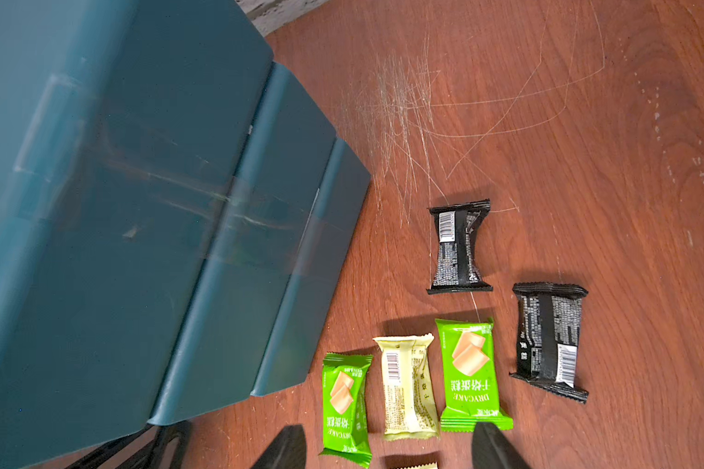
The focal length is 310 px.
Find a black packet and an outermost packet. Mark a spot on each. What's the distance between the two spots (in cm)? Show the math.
Black packet: pixel (459, 219), depth ≈ 25.5 cm
Outermost packet: pixel (410, 405), depth ≈ 24.3 cm
Gap in the image plane ≈ 14.4 cm
Depth gap = 25.5 − 24.3 = 1.2 cm
Distance = √(gap in the image plane² + depth gap²) = √(14.4² + 1.2²) = 14.4 cm
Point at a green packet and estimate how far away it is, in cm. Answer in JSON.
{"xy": [345, 428], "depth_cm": 25.9}
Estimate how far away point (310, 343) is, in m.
0.28
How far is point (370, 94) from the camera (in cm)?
33.9
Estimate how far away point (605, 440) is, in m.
0.22
